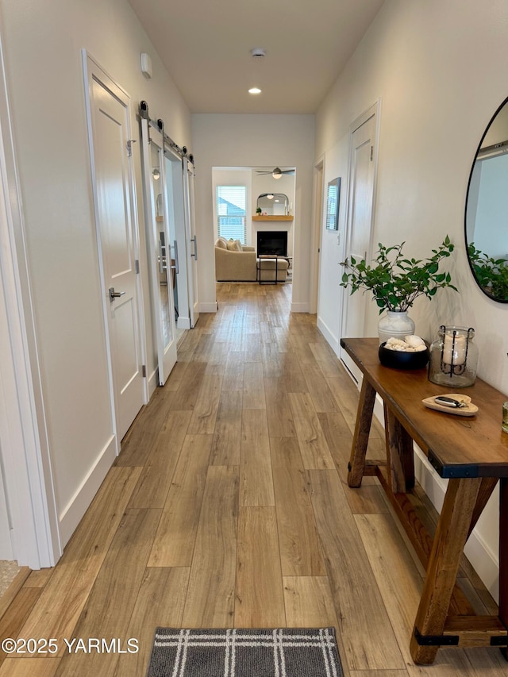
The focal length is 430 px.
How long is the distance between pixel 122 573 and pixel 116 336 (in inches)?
50.3

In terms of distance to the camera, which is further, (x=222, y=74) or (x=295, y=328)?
(x=295, y=328)

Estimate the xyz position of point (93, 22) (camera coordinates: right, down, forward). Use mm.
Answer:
(-795, -1562, 2139)

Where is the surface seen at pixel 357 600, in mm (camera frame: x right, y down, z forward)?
(371, 939, 1551)

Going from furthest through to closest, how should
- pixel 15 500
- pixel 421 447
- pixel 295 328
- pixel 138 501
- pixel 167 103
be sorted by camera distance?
pixel 295 328 > pixel 167 103 > pixel 138 501 > pixel 15 500 > pixel 421 447

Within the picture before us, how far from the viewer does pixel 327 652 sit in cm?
136

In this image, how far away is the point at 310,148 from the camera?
5.90m

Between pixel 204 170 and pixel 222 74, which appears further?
pixel 204 170

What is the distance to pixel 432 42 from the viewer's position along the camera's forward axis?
2051 mm

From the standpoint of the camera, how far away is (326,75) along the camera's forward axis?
413cm

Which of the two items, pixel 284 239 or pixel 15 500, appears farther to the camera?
pixel 284 239

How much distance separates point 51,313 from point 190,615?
1.21 meters

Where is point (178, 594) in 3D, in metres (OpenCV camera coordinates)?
(-0.27, 0.93, 1.57)

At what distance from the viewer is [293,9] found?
9.30ft

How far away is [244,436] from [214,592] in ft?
3.94

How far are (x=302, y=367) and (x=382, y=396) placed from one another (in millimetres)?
2451

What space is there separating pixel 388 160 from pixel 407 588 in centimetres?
235

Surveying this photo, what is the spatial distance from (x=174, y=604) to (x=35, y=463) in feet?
2.32

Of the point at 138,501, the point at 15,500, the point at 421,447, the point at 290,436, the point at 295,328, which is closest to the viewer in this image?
the point at 421,447

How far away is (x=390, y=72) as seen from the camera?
8.75ft

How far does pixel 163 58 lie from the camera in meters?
3.72

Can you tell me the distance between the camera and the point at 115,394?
8.06ft

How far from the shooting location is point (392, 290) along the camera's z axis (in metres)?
1.91
